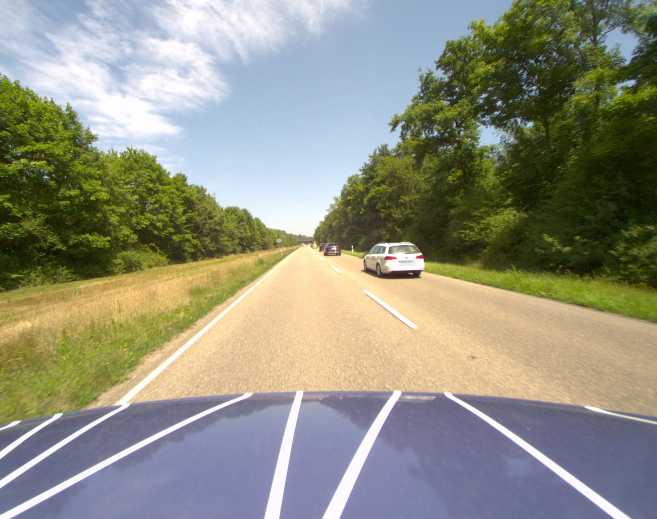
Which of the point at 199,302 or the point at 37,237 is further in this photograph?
the point at 37,237

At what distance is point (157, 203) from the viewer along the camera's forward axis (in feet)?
108

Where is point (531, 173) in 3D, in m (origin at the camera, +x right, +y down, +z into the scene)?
(11.72, -5.09, 18.03)

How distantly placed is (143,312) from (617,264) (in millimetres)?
14002

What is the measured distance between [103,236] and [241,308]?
24.4 metres

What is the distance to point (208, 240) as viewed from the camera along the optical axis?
45.5 meters

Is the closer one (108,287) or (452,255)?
(108,287)

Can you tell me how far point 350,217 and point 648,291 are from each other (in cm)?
5183

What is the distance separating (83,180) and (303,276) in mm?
18387

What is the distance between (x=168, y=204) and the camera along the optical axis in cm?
3212

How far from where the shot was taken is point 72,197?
59.3 feet

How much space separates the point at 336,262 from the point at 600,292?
16.2 metres

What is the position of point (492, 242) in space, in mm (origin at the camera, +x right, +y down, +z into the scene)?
(8667, -930, 16547)

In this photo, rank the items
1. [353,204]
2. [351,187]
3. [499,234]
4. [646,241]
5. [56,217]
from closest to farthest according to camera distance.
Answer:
1. [646,241]
2. [499,234]
3. [56,217]
4. [353,204]
5. [351,187]

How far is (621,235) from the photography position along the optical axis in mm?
10018

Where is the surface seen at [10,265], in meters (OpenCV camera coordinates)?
(-19.32, 0.37, 15.67)

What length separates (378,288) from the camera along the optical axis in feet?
34.1

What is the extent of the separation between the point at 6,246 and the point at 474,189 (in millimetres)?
28714

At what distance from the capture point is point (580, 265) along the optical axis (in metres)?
12.1

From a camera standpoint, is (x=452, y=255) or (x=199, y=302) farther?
(x=452, y=255)

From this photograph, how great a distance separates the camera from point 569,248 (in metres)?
11.8

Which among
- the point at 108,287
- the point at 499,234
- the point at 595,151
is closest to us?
the point at 595,151

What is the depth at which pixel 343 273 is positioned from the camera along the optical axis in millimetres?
15343
